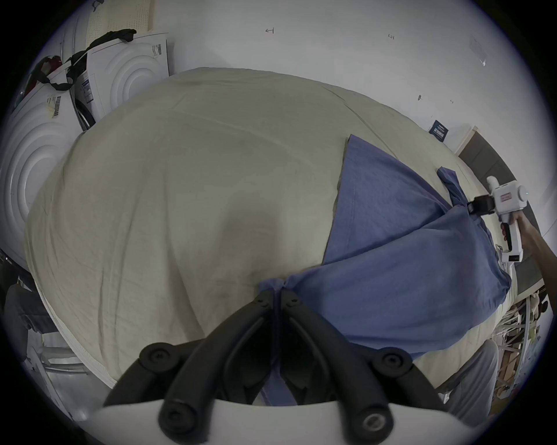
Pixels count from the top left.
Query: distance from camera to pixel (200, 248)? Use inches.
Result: 4.7 inches.
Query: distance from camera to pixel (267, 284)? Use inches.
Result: 4.4 inches.
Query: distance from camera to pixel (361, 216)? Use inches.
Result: 6.3 inches.
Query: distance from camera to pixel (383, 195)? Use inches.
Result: 7.3 inches.
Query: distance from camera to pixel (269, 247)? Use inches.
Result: 5.0 inches.
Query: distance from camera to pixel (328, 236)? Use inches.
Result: 5.6 inches.
